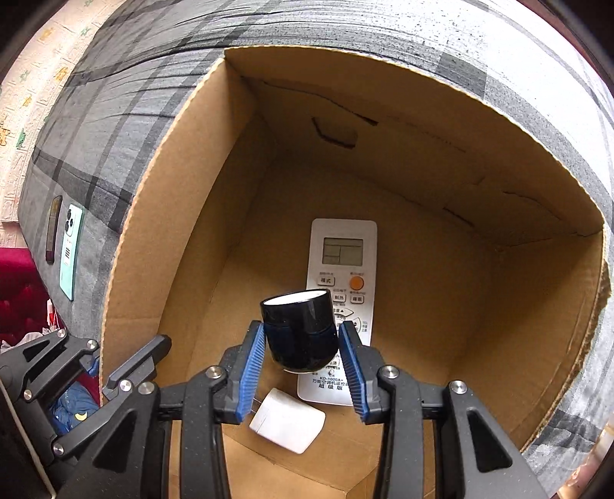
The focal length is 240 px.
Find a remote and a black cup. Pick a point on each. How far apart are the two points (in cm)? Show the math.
Remote: at (342, 250), depth ≈ 16.2 cm
Black cup: at (299, 330), depth ≈ 11.1 cm
Gap in the image plane ≈ 5.1 cm
Depth gap = 16.2 - 11.1 = 5.1 cm
Straight-line distance = √(gap in the image plane² + depth gap²) = √(5.1² + 5.1²) = 7.2 cm
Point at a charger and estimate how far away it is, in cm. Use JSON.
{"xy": [288, 420], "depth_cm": 15.4}
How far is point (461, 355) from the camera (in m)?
0.150
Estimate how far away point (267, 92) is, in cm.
10.8
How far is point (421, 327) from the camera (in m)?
0.160
